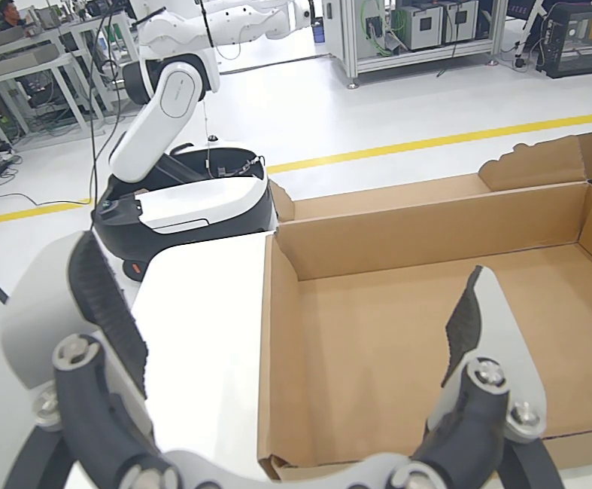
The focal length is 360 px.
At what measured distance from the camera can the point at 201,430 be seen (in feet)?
0.946

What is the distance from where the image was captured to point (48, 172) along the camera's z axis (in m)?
2.649

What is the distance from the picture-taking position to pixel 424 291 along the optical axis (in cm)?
35.4

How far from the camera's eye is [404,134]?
221.1 cm

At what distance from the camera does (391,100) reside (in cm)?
261.9

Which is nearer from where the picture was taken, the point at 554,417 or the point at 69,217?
the point at 554,417

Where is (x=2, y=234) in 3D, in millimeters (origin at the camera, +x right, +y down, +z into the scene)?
(-1804, -62, 2085)

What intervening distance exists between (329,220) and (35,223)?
7.828 feet

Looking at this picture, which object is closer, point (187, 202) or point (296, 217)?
point (296, 217)

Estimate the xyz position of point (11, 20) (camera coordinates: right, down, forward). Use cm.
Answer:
(-270.7, -213.4, 317.7)

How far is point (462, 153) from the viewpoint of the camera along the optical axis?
1958 mm

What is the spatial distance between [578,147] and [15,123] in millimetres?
4441

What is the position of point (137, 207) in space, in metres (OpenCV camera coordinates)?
(-0.602, -0.140, 1.338)

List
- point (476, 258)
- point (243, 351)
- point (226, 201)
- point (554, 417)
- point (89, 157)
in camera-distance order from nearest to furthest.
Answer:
point (554, 417), point (243, 351), point (476, 258), point (226, 201), point (89, 157)

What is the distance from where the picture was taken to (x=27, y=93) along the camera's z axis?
132.22 inches

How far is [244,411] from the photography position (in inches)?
11.68

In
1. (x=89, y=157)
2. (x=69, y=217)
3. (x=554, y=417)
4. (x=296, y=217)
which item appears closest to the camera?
(x=554, y=417)

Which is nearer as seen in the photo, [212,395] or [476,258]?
[212,395]

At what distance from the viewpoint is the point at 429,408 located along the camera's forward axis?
0.264m

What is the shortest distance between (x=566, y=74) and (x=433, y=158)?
151.7 centimetres

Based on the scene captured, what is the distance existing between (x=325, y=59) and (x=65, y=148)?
8.461 ft

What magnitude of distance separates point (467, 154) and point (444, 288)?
1.838 meters

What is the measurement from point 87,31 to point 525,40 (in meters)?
3.744
